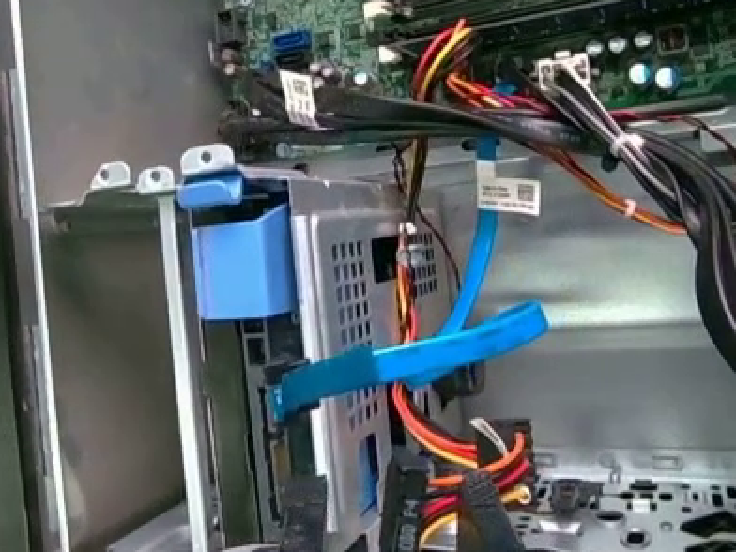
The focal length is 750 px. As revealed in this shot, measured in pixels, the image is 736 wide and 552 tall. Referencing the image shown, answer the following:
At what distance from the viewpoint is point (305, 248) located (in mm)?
206

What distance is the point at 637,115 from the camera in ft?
0.951

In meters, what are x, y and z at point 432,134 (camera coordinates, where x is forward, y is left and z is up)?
(0.259, -0.023, 0.050)

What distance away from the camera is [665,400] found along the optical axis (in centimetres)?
31.4

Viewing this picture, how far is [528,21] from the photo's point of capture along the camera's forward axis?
0.273 m

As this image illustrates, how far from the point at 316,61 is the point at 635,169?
0.548 ft

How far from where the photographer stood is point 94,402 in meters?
0.261

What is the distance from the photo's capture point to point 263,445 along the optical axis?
0.210m

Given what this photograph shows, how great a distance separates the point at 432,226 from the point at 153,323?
11.9 cm

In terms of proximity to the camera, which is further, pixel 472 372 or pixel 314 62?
pixel 314 62

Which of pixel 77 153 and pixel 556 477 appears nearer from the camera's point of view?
pixel 77 153

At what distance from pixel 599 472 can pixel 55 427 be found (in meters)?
0.217

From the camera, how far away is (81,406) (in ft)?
0.836

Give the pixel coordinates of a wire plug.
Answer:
(406, 496)

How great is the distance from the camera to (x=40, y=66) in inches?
9.73

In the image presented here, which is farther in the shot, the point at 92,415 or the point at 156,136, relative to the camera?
the point at 156,136

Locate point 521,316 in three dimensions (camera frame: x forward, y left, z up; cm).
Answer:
(19.2, -3.9, -1.0)
